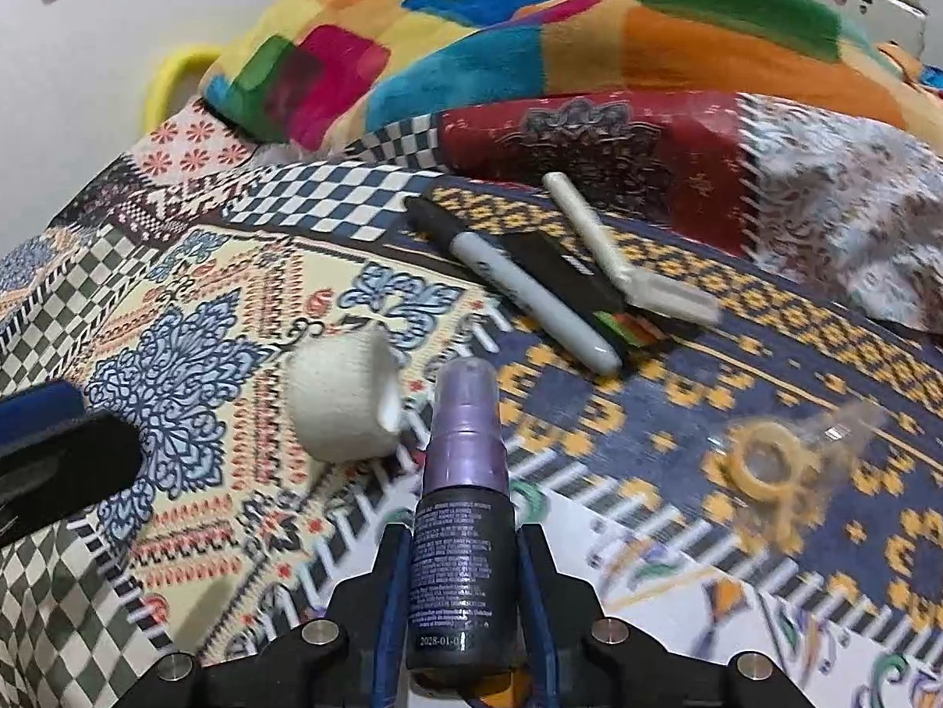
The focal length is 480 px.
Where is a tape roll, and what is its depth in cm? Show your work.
Position in the image: (342, 387)
Edges: (330, 336), (359, 460)
Size in the image = √((359 − 330)² + (460 − 336)²) = 127 px
Real size ≈ 3.6 cm
Depth = focal length × real size ÷ size in the image = 480 × 3.6 ÷ 127 = 13.6 cm
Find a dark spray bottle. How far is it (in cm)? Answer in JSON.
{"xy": [463, 570], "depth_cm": 10.2}
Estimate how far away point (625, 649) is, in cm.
7.1
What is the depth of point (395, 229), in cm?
21.4
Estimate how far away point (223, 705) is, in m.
0.062
